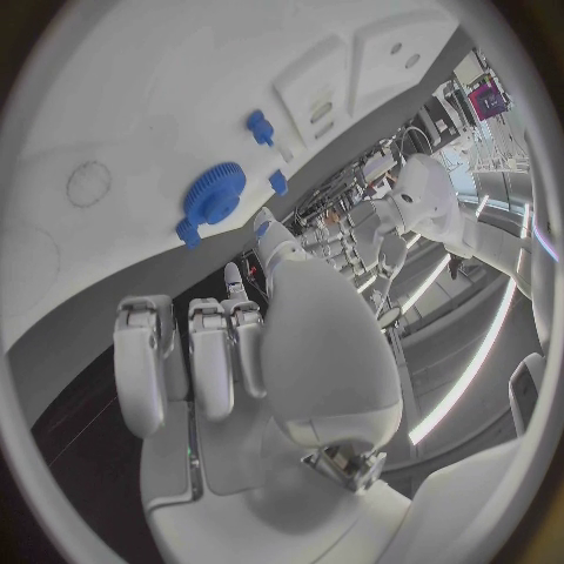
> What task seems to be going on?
Handling or assembling gears
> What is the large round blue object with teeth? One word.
Gear
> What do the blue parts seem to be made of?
They seem to be made of plastic.
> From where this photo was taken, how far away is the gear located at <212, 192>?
Around 4.4 inches
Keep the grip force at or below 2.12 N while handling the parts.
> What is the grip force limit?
2.12 N
